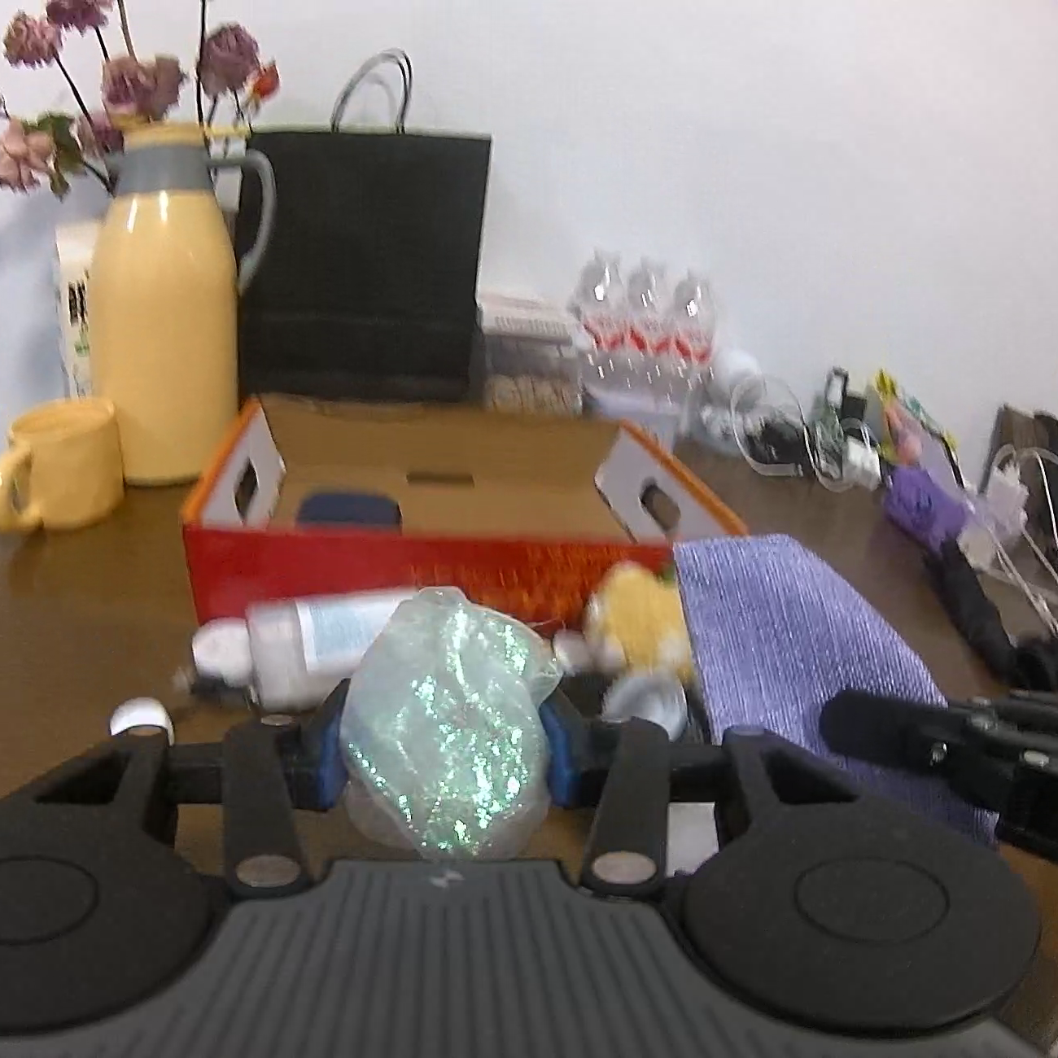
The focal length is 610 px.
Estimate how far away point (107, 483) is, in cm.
43.1
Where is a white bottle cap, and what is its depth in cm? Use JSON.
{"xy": [223, 652], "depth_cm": 29.9}
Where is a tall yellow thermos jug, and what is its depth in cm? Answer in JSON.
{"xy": [164, 291], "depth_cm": 42.0}
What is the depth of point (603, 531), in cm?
48.8
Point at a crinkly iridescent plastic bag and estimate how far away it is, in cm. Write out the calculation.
Position in the image: (440, 732)
Opposite edges: (343, 715), (543, 732)
Span in the image = √((543 − 343)² + (732 − 715)²) = 201 px
Real span ≈ 4.0 cm
Depth = focal length × real span / span in the image = 610 × 4.0 / 201 = 12.1 cm
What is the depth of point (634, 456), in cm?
50.1
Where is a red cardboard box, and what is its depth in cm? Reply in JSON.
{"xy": [517, 509], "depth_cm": 50.9}
